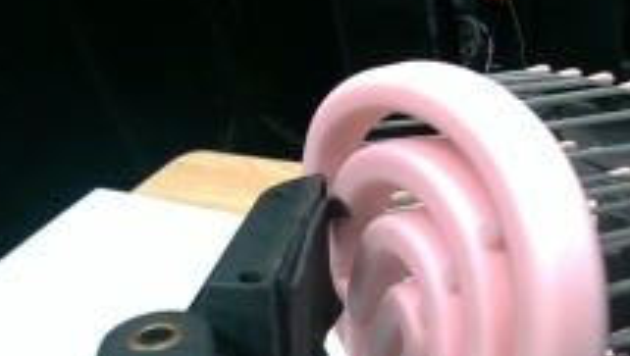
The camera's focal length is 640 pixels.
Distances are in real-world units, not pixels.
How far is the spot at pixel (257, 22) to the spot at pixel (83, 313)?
1.17 metres
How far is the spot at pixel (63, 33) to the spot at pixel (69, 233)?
0.90 metres
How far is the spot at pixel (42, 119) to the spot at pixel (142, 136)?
0.23 metres
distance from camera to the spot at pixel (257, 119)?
1.58 metres
